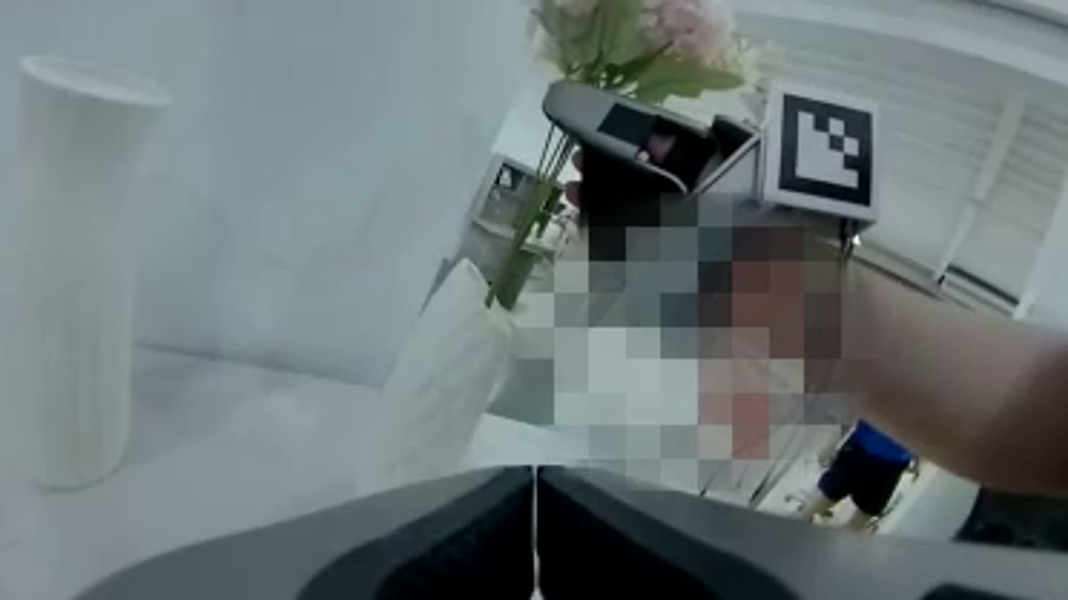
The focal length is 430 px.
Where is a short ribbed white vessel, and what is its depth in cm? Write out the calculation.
Location: (420, 371)
Endpoints: (395, 366), (483, 409)
Apparent span = sqrt((483 - 395)**2 + (409 - 366)**2) = 98 px
Physical span ~ 6.5 cm
Distance from the camera = focal length * physical span / apparent span = 430 * 6.5 / 98 = 28.5 cm
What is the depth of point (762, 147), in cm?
19.4
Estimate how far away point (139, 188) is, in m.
0.182
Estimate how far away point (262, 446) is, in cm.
29.8
